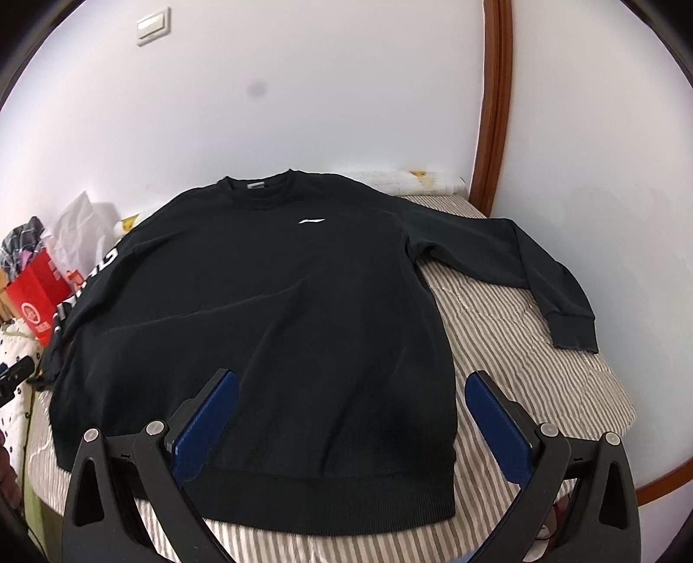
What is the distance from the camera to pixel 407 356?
0.830 ft

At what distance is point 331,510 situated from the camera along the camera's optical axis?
146 mm

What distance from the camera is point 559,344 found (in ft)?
0.86

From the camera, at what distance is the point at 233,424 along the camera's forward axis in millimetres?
196

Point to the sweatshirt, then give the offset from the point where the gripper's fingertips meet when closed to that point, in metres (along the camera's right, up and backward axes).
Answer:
(282, 311), offset (-0.077, 0.012, -0.164)

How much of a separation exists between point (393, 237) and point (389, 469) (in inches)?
12.67

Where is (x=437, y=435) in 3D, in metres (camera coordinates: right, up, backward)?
(0.071, -0.119, -0.188)

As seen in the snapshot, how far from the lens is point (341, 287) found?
0.33 m

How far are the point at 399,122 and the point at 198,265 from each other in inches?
19.80

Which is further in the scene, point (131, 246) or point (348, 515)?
point (131, 246)

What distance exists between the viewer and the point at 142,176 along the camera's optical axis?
45.6cm

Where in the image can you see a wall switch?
(153, 25)

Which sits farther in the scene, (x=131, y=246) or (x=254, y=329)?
(x=131, y=246)

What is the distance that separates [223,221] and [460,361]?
48.1 centimetres

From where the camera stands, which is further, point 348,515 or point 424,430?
point 424,430

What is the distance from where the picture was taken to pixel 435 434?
0.619 ft

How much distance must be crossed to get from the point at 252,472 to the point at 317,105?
0.61m

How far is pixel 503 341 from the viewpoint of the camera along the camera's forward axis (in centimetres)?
27.3

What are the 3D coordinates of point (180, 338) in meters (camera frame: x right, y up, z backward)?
(-0.193, -0.055, -0.257)
